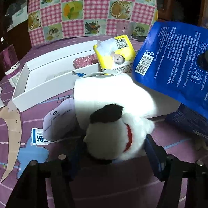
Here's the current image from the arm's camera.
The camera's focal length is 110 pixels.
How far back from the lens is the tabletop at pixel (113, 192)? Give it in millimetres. It's 95mm away.
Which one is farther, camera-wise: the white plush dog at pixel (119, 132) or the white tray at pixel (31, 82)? The white tray is the more distant one.
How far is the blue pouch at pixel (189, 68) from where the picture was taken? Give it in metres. 0.075m or so.
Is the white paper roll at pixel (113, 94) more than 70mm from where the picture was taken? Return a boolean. True
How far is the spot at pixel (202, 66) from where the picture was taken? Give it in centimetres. I'd estimate 6.3cm.
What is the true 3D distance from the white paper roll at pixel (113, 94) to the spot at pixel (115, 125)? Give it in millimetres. That's roughly 36mm.
